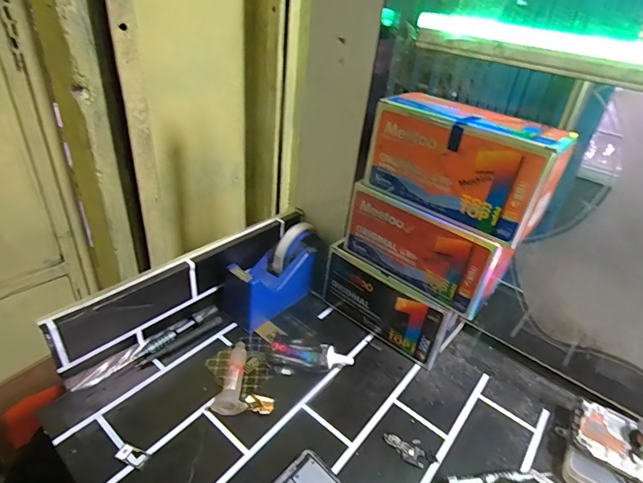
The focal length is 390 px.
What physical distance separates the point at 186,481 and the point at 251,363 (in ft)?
0.459

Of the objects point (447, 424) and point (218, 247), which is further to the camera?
point (218, 247)

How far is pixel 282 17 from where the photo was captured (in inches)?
30.58

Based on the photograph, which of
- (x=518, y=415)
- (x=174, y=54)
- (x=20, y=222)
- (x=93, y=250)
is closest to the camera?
(x=518, y=415)

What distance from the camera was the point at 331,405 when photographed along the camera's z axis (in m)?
0.433

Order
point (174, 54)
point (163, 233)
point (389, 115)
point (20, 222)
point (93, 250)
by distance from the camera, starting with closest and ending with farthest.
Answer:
1. point (389, 115)
2. point (174, 54)
3. point (163, 233)
4. point (93, 250)
5. point (20, 222)

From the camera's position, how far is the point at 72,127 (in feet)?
2.545

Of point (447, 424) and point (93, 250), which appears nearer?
point (447, 424)

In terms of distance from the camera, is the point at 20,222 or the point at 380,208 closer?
the point at 380,208

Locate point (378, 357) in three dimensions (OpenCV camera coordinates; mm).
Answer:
(73, 147, 499)

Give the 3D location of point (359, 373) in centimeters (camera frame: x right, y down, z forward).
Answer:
(4.6, 15.9, 47.4)

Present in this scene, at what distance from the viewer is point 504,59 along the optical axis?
393 mm

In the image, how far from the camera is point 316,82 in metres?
0.553

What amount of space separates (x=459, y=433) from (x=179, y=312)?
0.352 m

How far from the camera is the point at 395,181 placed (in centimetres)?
42.6

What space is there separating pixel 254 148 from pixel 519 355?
29.59 inches

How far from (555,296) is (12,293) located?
3.397ft

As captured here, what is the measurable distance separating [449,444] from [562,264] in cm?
23.3

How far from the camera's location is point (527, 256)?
0.461 meters

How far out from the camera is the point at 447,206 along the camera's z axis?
39.9cm

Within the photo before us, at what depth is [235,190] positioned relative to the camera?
105.2cm

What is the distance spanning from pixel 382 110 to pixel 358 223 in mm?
137

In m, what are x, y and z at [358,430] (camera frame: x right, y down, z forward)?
(0.038, 0.197, 0.411)
